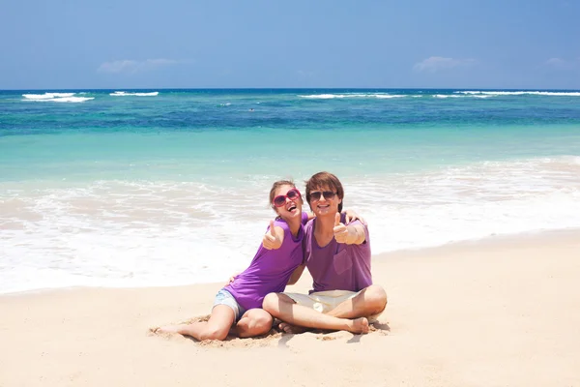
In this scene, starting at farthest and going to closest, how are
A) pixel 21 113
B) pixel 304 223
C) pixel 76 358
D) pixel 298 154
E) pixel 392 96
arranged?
pixel 392 96 → pixel 21 113 → pixel 298 154 → pixel 304 223 → pixel 76 358

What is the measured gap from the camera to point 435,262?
5.30 metres

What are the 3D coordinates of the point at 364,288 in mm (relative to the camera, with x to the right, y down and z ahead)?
(497, 631, 3727)

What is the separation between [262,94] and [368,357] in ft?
237

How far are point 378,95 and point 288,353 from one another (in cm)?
6626

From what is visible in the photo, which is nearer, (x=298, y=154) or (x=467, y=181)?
(x=467, y=181)

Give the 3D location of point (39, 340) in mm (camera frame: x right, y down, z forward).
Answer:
(-1628, 950, 3648)

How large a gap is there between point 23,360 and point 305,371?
1681 mm

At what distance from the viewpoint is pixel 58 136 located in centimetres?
1862

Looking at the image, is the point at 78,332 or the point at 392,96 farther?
the point at 392,96

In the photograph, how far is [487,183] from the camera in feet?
31.5

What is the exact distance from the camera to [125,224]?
22.1 feet

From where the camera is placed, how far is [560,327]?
357 cm

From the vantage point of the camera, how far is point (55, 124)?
23.4 m

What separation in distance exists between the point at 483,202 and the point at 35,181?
293 inches

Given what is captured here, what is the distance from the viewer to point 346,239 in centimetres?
344

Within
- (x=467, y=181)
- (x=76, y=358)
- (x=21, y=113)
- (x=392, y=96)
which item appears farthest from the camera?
(x=392, y=96)

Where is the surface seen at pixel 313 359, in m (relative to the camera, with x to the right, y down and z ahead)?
(0.13, 0.94, 3.20)

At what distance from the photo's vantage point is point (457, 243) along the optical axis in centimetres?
596

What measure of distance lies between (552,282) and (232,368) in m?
2.79

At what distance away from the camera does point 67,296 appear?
454 centimetres

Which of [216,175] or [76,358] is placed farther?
[216,175]

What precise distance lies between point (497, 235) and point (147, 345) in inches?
166
